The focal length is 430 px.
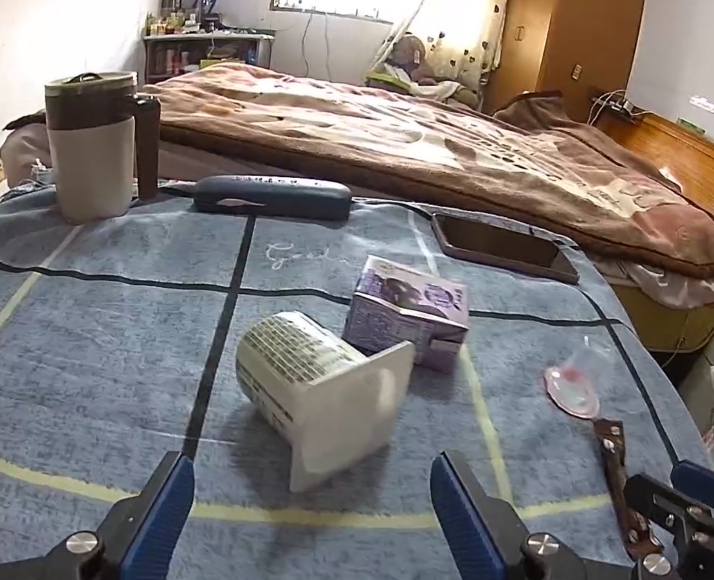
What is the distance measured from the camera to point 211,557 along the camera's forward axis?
5.26 inches

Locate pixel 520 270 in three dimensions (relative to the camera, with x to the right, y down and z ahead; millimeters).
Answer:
(159, -22, 395)

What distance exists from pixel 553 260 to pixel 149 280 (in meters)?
0.38

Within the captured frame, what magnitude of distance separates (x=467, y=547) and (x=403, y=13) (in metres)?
2.93

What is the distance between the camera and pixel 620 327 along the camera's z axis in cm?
32.8

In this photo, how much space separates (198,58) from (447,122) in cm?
163.3

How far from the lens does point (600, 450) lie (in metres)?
0.21

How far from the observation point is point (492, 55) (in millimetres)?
2388

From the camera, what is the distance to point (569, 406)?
245mm

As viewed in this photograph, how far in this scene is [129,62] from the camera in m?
1.89

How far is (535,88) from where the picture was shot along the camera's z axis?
192.9cm

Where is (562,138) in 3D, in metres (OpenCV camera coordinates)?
(0.943, -0.712, 1.712)

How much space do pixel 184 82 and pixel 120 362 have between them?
4.113 feet

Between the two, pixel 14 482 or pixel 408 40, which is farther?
pixel 408 40

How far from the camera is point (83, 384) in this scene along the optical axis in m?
0.19

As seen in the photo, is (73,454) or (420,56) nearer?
(73,454)

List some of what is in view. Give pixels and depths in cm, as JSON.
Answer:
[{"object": "tipped white cup", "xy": [317, 390], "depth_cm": 14.7}]

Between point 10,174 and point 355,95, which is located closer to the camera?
point 10,174
